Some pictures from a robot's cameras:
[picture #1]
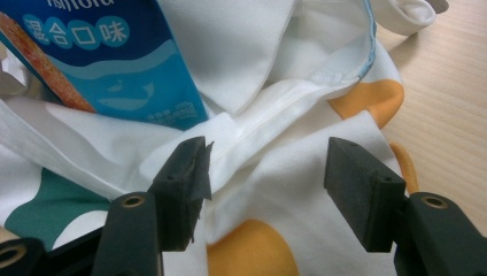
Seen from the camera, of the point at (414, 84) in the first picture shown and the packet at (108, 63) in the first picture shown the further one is the point at (414, 84) in the first picture shown.
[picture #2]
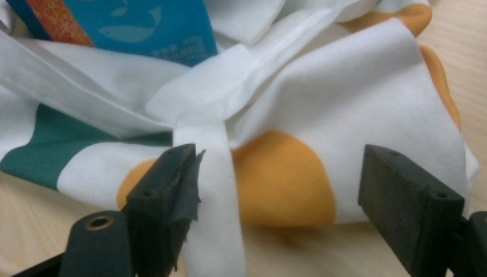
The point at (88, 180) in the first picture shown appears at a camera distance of 150 millimeters.
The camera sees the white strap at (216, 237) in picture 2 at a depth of 96 millimeters.
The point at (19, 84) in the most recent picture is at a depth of 160 millimeters.
